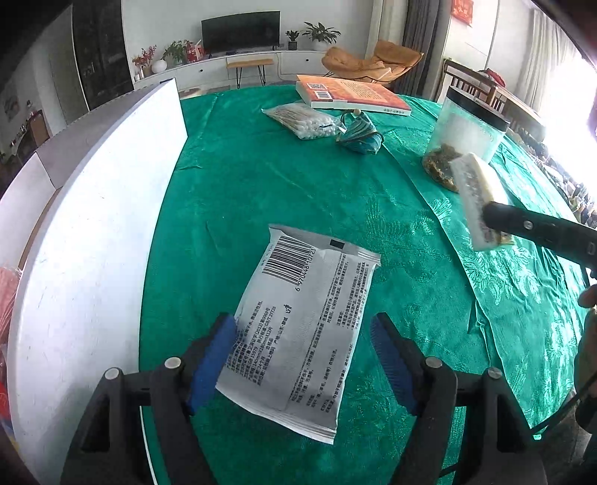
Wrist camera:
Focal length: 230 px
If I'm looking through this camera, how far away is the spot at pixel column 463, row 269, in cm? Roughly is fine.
17
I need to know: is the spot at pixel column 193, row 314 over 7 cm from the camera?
yep
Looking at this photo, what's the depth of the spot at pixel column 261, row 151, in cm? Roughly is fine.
25
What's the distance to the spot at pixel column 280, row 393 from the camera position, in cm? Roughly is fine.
10
